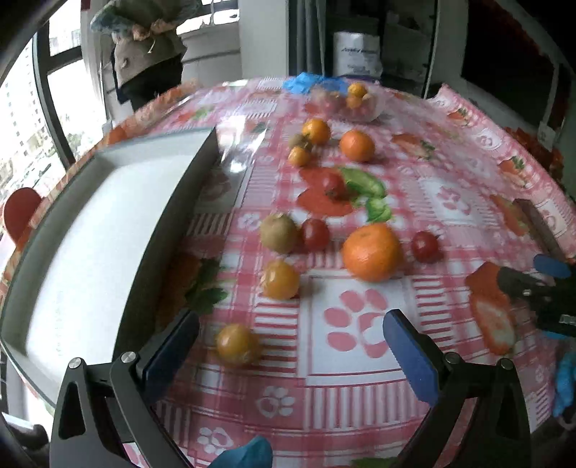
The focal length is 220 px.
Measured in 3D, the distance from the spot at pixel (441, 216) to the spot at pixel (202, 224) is 212 millimetres.
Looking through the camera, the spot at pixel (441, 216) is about 174 millimetres away.
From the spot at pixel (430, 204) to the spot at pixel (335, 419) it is 196 millimetres.
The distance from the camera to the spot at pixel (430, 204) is 183 millimetres.
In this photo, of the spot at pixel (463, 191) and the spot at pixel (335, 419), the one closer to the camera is the spot at pixel (335, 419).
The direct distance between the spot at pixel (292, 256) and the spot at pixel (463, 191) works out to 225 millimetres.
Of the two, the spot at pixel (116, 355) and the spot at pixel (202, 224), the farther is the spot at pixel (202, 224).
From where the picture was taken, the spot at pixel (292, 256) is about 148 millimetres away.
